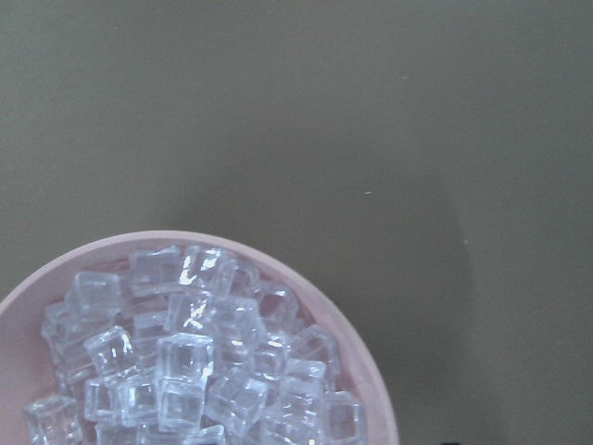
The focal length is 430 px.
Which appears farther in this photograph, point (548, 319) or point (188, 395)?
point (548, 319)

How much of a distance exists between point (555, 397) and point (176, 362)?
0.24 m

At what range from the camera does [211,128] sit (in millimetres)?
290

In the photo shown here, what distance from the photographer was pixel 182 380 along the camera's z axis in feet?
0.73

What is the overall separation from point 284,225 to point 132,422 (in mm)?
143

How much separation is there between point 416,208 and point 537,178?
0.262 feet

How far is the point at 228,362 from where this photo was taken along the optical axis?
0.22m

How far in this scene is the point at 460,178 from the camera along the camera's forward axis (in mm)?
280

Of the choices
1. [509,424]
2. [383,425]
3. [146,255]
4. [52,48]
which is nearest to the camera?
[383,425]

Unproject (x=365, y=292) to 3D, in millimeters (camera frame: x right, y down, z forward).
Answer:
(45, 44, 281)

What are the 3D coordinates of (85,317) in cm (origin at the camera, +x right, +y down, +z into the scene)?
(-10.3, 4.5, 21.0)

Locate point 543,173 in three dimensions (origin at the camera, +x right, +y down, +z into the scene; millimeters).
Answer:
(159, -33, 277)

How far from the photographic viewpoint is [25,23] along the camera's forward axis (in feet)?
0.98

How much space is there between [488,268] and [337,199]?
0.350ft

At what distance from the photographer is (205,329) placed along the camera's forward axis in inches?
8.81

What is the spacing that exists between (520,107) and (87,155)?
0.949ft

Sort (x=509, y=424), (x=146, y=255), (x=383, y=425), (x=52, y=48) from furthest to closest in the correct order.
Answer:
(x=52, y=48), (x=509, y=424), (x=146, y=255), (x=383, y=425)

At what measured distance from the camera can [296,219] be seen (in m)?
0.28

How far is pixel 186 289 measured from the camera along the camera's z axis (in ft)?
0.72

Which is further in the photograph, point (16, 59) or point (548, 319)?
point (16, 59)

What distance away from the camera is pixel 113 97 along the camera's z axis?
29.3cm

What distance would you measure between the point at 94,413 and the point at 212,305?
9.0cm

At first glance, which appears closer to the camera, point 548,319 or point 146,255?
point 146,255
